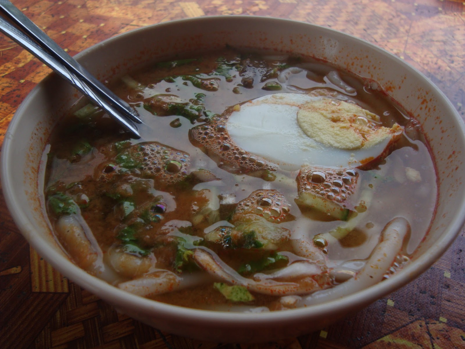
> What depth does the camera see the boiled egg half seen at (309, 131) at?
Options: 358 mm | 166 mm
166 mm
> What depth does the camera see the green vegetable garnish seen at (263, 263) at?
Options: 130 mm | 67 mm | 255 mm
130 mm
> What depth does the camera see the white rice noodle seen at (251, 283) at?
Options: 126 mm | 226 mm
126 mm
> What length does the boiled egg half seen at (309, 131) have?
Options: 14 mm | 122 mm | 59 mm | 29 mm
59 mm
